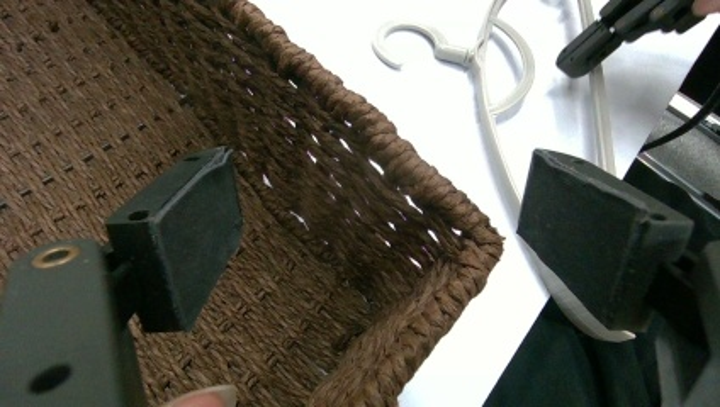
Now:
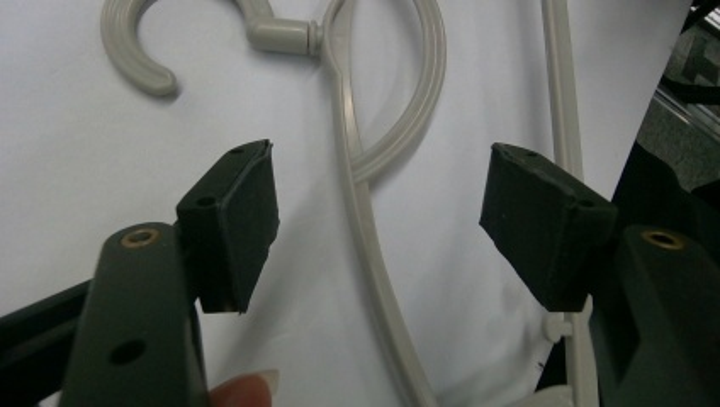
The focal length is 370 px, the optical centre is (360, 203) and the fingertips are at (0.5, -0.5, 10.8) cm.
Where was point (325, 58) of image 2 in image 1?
[473, 64]
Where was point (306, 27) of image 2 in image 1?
[466, 49]
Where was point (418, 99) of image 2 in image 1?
[518, 90]
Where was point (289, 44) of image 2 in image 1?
[455, 57]
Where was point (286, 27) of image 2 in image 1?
[456, 48]
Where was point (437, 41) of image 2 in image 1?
[530, 65]
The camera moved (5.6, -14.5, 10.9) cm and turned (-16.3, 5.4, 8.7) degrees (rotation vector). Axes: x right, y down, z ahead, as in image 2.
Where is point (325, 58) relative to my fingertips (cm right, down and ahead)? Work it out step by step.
In image 1: (473, 64)
Lens distortion: small
Without the rotation = (473, 64) rotated by (16.3, -5.4, -8.7) degrees = (418, -85)
Parallax in y = -85 - 58 = -143 px
Pixels from centre = -85 - 203 = -288 px
Depth = (focal length * move down - pixels from centre * move ahead) / parallax = (370 * (-14.5) - (-288) * 10.9) / (-143) = (-5365 - (-3139.2)) / (-143) = -2225.8 / (-143) = 15.6 cm
Right of the camera = (x - centre x) * depth / focal length = (325 - 360) * 15.6 / 370 = -1.5 cm
Down from the camera = (y - centre y) * depth / focal length = (58 - 203) * 15.6 / 370 = -6.1 cm
Offset = (right, down, depth) - fingertips = (-1.5, -6.1, 15.6) - (0.5, -0.5, 10.8) = (-2.0, -5.6, 4.8) cm
Between the fingers? no
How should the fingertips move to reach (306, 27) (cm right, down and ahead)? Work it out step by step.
In image 1: (466, 49)
Lens distortion: small
Without the rotation = (466, 49) rotated by (16.3, -5.4, -8.7) degrees = (408, -105)
Parallax in y = -105 - 27 = -132 px
Pixels from centre = -105 - 203 = -308 px
Depth = (focal length * move down - pixels from centre * move ahead) / parallax = (370 * (-14.5) - (-308) * 10.9) / (-132) = (-5365 - (-3357.2)) / (-132) = -2007.8 / (-132) = 15.2 cm
Right of the camera = (x - centre x) * depth / focal length = (306 - 360) * 15.2 / 370 = -2.2 cm
Down from the camera = (y - centre y) * depth / focal length = (27 - 203) * 15.2 / 370 = -7.2 cm
Offset = (right, down, depth) - fingertips = (-2.2, -7.2, 15.2) - (0.5, -0.5, 10.8) = (-2.7, -6.7, 4.4) cm
Between the fingers? no
